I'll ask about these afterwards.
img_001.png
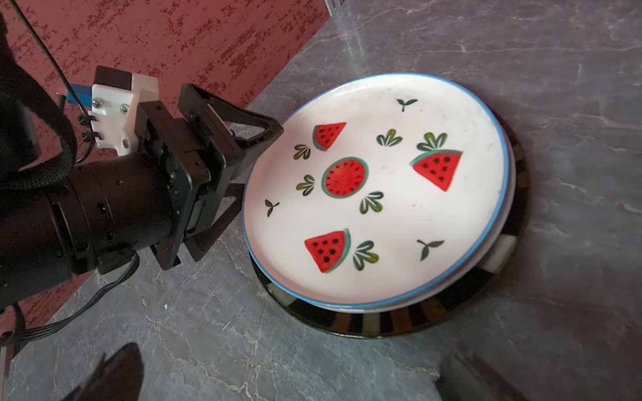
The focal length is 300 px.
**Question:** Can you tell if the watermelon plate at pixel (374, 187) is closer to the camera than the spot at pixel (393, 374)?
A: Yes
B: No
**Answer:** B

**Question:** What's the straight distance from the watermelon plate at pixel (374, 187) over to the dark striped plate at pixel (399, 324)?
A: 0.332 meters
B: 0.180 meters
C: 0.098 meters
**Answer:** C

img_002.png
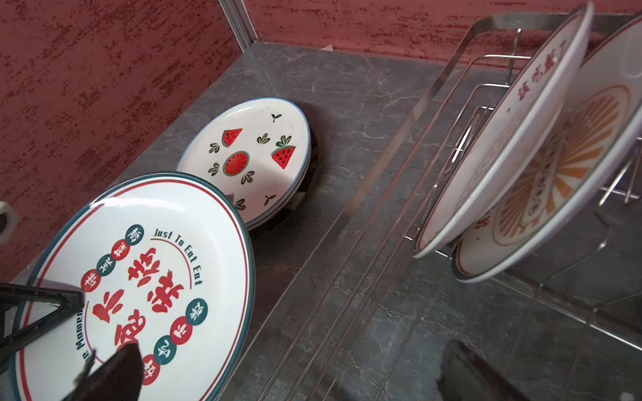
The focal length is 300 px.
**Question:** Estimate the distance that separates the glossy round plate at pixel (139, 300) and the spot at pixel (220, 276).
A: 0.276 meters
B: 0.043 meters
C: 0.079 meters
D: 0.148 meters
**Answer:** C

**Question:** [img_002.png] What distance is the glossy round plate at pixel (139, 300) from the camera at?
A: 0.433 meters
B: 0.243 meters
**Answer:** B

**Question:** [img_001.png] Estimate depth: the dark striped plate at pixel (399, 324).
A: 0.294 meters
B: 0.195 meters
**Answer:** B

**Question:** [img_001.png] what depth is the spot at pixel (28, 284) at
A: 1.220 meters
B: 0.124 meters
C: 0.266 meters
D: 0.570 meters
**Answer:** B

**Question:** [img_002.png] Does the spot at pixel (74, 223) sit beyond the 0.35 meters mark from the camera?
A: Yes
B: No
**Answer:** B

